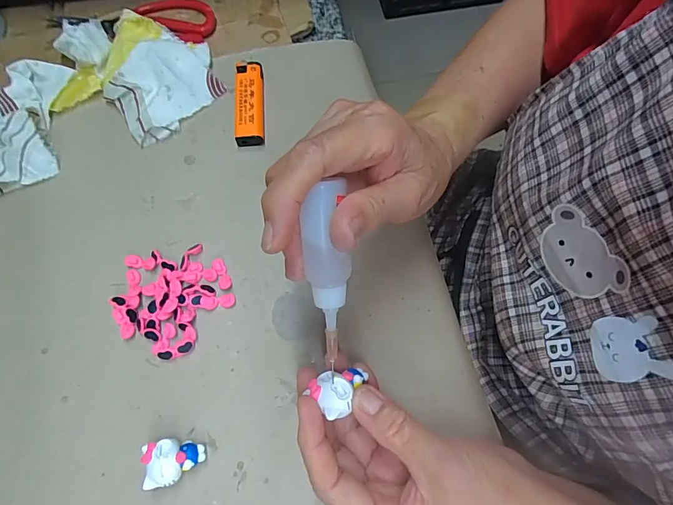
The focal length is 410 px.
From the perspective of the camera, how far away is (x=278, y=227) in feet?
0.552

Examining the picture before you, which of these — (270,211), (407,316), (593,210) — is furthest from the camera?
(407,316)

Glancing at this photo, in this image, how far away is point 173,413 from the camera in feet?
0.887

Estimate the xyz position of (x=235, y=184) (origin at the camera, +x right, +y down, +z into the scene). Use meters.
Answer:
(-0.082, -0.055, 0.333)

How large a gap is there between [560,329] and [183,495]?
0.809 ft

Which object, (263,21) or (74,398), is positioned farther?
(263,21)

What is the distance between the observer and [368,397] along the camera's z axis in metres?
0.214

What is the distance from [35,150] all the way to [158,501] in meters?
0.280

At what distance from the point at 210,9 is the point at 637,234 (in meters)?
0.410

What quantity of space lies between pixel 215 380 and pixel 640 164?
0.885 feet

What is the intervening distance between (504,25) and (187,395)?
35.7 centimetres

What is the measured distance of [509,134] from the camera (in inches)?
11.40

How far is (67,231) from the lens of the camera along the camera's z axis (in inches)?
12.58

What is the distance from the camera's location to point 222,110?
1.182 feet

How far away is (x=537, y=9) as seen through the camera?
12.46 inches

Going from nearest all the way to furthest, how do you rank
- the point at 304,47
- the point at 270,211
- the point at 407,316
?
the point at 270,211, the point at 407,316, the point at 304,47

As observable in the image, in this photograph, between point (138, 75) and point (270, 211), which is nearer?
point (270, 211)

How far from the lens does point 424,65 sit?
4.455ft

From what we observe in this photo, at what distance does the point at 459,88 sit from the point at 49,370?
1.124 feet

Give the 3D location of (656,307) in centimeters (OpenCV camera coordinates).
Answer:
(14.3, 2.4, 18.2)

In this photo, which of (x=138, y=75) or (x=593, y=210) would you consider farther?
(x=138, y=75)

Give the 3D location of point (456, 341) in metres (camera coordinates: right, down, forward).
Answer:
(0.086, 0.063, 0.291)

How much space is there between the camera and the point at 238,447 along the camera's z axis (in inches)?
10.30
